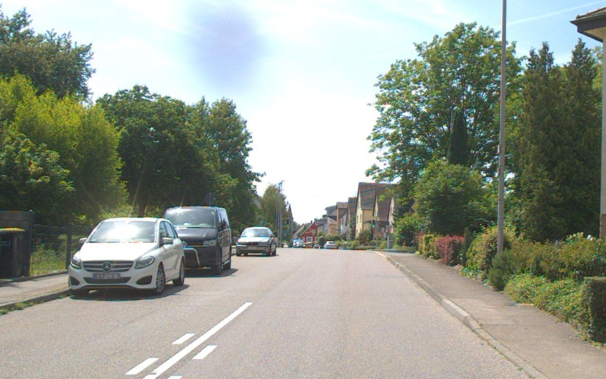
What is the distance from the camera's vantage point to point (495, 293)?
55.3ft

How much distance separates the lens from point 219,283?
21.3m

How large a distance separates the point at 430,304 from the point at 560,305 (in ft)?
12.5

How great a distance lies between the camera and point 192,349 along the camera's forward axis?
9.85m

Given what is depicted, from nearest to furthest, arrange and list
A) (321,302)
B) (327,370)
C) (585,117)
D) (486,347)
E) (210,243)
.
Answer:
(327,370), (486,347), (321,302), (210,243), (585,117)

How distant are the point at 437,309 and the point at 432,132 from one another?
46.7 m

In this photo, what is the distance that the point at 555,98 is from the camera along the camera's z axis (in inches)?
1734

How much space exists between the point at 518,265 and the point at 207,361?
10228mm

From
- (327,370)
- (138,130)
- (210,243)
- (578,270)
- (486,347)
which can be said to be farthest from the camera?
(138,130)

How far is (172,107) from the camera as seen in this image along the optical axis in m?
56.4

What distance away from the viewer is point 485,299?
16055 millimetres

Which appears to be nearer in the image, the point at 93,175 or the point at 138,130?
the point at 93,175

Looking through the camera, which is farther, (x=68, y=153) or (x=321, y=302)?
(x=68, y=153)

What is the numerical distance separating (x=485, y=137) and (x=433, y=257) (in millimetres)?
27017

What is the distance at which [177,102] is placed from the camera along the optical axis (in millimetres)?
56385

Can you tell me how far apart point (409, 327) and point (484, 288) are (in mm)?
6775

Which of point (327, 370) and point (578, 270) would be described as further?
point (578, 270)

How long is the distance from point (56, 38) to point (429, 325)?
40087 millimetres

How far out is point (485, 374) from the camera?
8.08 metres

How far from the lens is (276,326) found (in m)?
12.1

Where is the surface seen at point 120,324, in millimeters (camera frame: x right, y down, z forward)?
(-2664, 1889, 12453)

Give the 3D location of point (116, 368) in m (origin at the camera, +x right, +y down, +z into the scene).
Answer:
(-1.88, 1.73, 8.57)

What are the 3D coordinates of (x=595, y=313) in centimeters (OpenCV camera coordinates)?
(407, 164, 1122)
